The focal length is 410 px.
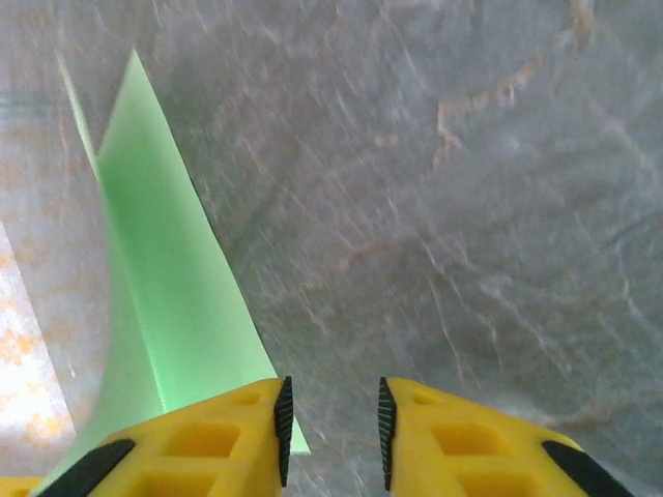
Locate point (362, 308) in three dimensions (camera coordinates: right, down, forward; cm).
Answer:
(0.8, 1.9, 12.0)

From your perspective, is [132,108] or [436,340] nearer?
[436,340]

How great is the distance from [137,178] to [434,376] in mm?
182

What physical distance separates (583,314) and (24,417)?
0.810 metres

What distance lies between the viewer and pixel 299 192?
127 millimetres

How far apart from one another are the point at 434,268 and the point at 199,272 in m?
0.125

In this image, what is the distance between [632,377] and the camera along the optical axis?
75 millimetres

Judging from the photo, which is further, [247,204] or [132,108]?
[132,108]

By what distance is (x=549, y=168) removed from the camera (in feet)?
0.250

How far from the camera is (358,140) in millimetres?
106

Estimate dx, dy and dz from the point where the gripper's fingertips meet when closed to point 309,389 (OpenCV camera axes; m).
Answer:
(-0.010, 0.018, 0.056)

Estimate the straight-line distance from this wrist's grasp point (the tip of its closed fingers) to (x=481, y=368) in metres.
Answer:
0.035

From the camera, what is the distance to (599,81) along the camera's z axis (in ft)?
0.222

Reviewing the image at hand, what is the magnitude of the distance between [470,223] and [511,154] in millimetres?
17

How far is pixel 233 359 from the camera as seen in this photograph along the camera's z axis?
0.185m

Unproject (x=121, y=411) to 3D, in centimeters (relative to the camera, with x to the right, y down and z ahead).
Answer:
(-19.8, 15.4, 37.1)

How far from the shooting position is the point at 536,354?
0.285ft

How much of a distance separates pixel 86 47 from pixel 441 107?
0.220 m

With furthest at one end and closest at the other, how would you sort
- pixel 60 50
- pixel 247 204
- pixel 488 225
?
pixel 60 50 → pixel 247 204 → pixel 488 225

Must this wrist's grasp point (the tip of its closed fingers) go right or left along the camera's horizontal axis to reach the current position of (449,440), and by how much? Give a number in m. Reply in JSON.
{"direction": "right", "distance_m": 0.020}

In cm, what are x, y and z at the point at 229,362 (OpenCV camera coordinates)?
(-5.0, 5.5, 18.9)

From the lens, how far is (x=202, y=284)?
0.189 metres

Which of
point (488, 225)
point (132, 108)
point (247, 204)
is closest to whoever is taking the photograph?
point (488, 225)

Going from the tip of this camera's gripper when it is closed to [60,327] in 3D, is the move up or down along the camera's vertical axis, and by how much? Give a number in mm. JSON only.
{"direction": "down", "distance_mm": 65}

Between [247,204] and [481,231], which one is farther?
[247,204]

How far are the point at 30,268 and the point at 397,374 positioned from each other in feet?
1.953

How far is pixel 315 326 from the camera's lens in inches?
5.42
